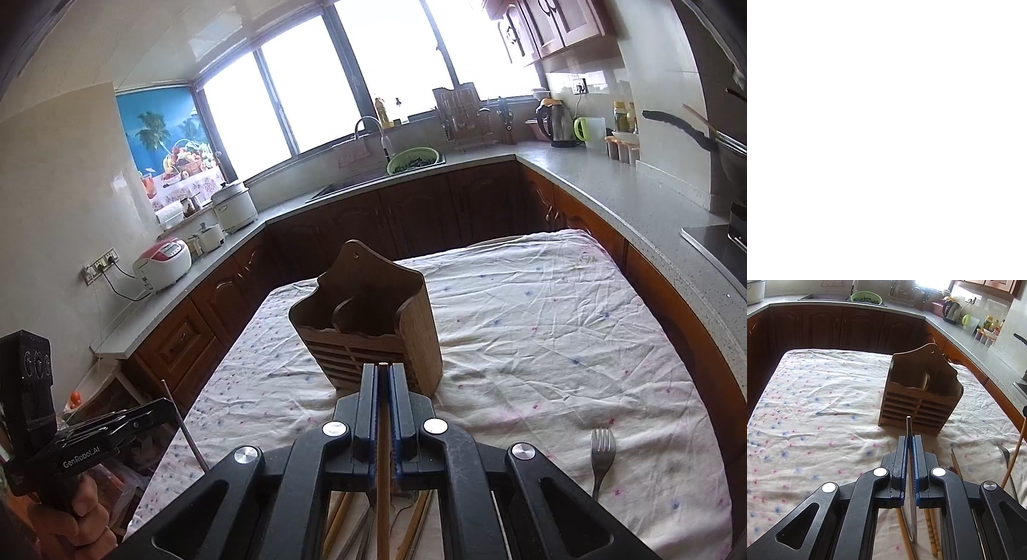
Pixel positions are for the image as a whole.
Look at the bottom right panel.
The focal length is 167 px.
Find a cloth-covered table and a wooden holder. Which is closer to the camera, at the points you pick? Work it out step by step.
Cloth-covered table: pixel (813, 393), depth ≈ 36.9 cm
Wooden holder: pixel (921, 396), depth ≈ 30.9 cm
Comparison: 30.9 < 36.9
Closer: wooden holder
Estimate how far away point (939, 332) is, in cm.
114.5
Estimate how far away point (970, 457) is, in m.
0.353
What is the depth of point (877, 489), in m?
0.069
